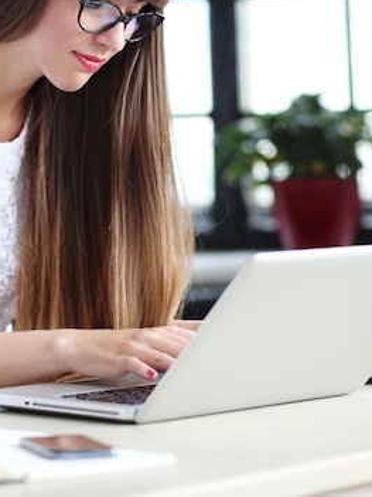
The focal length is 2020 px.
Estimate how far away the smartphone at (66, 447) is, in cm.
212.0
